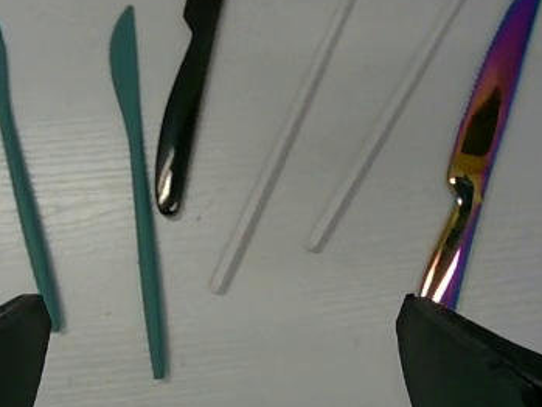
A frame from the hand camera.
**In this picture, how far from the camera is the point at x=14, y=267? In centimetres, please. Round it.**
Approximately 29 centimetres.

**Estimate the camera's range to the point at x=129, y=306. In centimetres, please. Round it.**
I'd say 28 centimetres.

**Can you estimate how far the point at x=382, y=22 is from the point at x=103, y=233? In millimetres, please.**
It comes to 172 millimetres.

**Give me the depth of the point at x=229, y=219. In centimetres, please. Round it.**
Approximately 29 centimetres.

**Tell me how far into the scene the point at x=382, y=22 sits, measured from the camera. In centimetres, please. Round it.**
Roughly 31 centimetres.

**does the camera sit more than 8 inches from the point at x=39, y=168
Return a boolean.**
true

